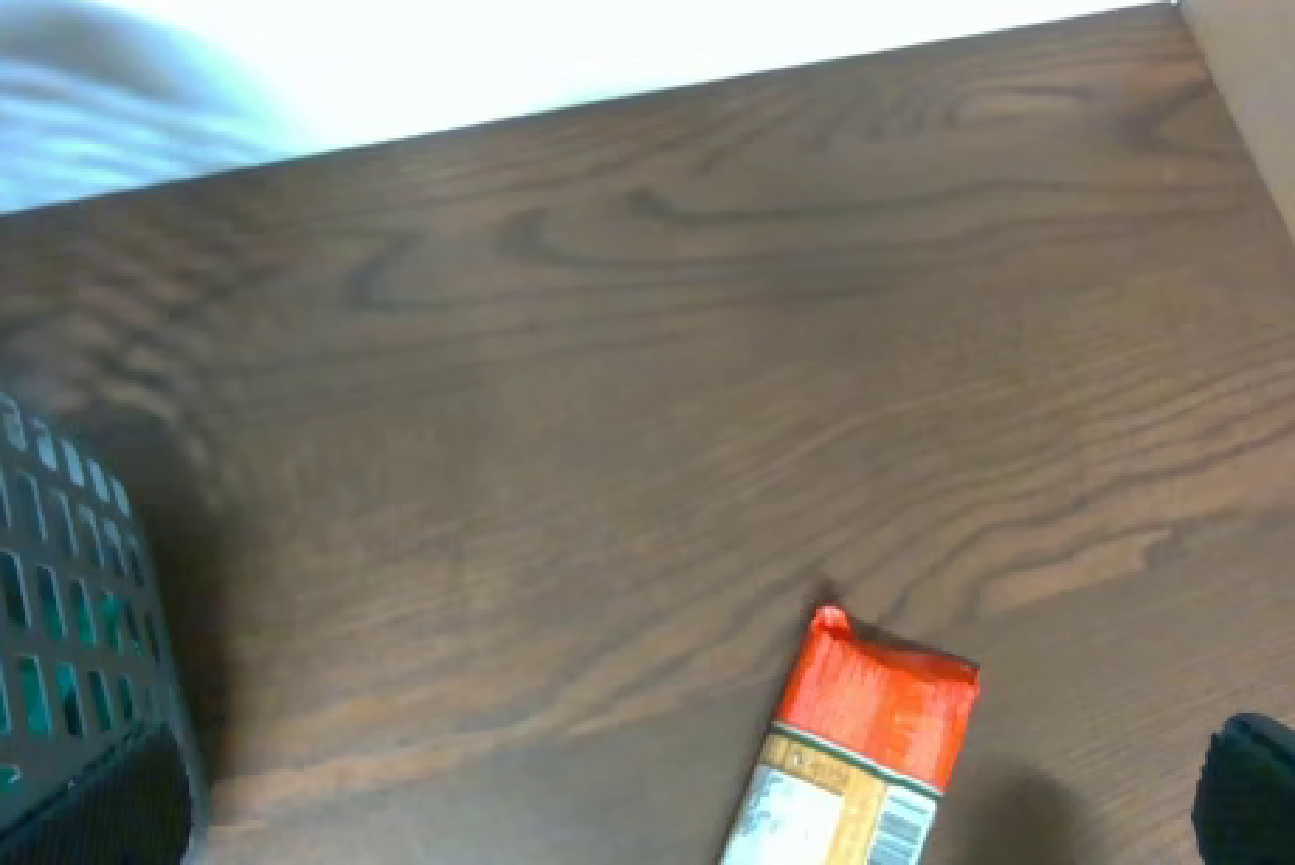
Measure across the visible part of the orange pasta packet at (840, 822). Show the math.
Actual span ≈ 8.4 cm
Edges: (749, 788), (920, 853)
Span in pixels = √((920 − 749)² + (853 − 788)²) = 183 px
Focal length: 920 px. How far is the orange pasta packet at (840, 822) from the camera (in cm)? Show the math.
Distance = focal length × actual span ÷ span in pixels = 920 × 8.4 ÷ 183 = 42.2 cm
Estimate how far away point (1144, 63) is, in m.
0.585
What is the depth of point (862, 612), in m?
0.473
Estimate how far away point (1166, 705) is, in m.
0.470
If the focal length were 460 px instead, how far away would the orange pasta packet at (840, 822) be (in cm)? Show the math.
Distance = focal length × actual span ÷ span in pixels = 460 × 8.4 ÷ 183 = 21.1 cm
